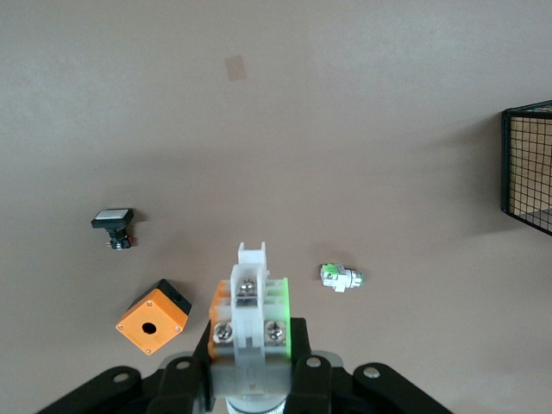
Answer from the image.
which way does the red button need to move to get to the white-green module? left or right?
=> Right.
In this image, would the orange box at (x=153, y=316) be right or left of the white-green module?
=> Left.
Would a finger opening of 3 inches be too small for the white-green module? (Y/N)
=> N.
